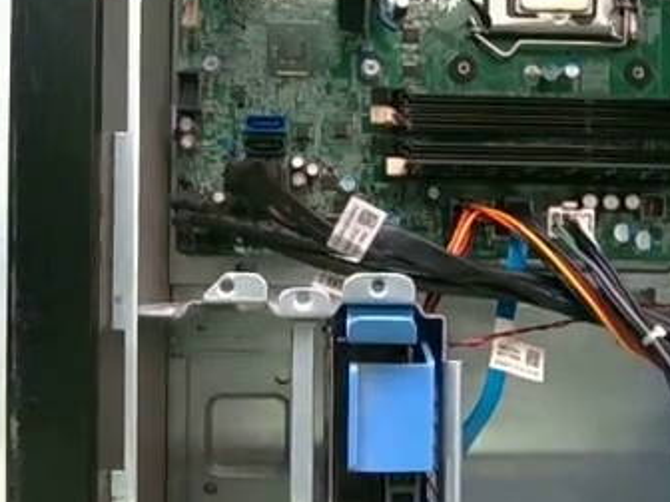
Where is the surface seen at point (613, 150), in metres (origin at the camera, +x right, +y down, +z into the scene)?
(0.115, -0.042, 0.327)

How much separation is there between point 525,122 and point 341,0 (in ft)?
0.310

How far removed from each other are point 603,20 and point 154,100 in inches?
7.38

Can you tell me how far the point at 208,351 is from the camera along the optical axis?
0.342m

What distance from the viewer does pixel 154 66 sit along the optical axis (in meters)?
0.297

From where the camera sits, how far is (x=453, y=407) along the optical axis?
19.9cm

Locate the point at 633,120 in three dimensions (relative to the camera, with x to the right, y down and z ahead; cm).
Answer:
(12.4, -5.4, 32.8)

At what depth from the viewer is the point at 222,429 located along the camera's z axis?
1.116ft

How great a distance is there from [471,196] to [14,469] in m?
0.214

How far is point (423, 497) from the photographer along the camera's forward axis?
195 mm

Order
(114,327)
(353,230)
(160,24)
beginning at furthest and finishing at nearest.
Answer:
(160,24) > (353,230) > (114,327)

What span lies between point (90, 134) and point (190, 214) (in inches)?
4.87

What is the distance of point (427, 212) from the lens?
1.085 feet

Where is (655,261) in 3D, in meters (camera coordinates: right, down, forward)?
(0.140, 0.005, 0.341)

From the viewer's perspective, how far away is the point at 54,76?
17.5 centimetres

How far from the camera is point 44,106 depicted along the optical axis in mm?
174

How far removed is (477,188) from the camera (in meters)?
0.329

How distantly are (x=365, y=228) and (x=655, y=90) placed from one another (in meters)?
0.159

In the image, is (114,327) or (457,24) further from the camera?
(457,24)

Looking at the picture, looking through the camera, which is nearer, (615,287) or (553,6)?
(615,287)

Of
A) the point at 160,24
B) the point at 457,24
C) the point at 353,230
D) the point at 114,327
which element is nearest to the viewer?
the point at 114,327

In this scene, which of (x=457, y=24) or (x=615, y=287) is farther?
(x=457, y=24)

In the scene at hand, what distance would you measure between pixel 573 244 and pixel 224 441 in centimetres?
16.8
